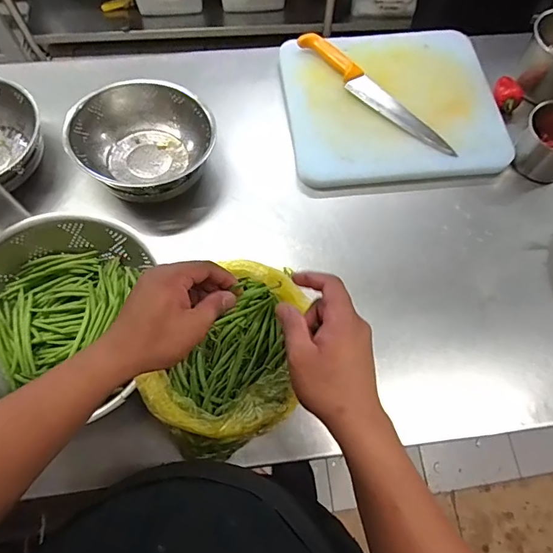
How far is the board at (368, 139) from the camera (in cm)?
83.4
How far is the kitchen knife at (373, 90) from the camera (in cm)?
81.7
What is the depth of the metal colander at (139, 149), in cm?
75.1
